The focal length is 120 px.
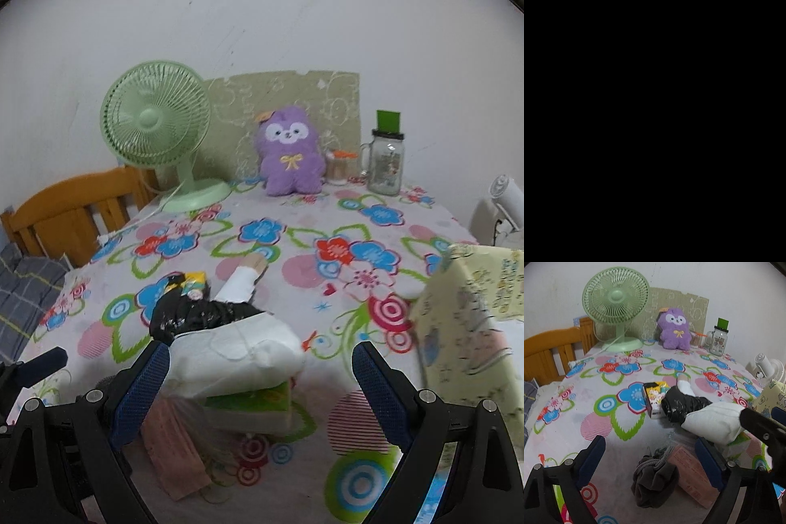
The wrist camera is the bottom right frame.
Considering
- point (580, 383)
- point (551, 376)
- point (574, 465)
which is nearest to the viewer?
point (574, 465)

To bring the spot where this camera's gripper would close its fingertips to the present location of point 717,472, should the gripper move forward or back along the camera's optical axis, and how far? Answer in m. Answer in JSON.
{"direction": "back", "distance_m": 0.065}

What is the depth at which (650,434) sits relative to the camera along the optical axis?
0.181 m

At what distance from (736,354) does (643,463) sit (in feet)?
2.857

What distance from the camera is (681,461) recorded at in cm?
13.4

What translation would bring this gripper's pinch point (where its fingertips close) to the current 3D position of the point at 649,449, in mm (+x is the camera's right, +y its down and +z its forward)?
(-1, 34, 34)

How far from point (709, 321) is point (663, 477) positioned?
2.364 feet

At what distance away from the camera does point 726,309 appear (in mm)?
500

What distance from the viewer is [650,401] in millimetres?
204

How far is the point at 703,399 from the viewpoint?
208 millimetres

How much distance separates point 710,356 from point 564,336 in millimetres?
718

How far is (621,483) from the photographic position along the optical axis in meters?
0.119

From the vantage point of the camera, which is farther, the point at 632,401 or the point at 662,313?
the point at 662,313

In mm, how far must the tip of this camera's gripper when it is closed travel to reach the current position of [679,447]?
49

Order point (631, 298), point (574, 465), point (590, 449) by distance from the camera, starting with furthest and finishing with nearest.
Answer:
1. point (631, 298)
2. point (590, 449)
3. point (574, 465)

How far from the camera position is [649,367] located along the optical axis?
34.8cm

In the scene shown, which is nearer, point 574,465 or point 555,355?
point 574,465

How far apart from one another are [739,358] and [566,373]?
1129 mm

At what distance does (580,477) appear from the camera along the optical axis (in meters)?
0.053

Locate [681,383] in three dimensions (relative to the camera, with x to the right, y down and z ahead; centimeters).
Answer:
(5.8, -2.1, 26.5)

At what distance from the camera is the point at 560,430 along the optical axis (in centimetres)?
16.1

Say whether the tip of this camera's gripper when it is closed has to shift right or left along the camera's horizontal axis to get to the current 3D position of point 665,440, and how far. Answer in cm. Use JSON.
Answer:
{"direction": "right", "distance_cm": 2.2}

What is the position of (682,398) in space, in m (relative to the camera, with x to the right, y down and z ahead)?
(0.041, 0.008, 0.182)

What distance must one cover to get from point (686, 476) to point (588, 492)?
123 millimetres

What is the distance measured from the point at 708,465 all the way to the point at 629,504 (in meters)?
0.104

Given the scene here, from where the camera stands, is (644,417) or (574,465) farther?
(644,417)

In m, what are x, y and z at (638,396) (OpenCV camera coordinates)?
(-0.032, 0.006, 0.247)
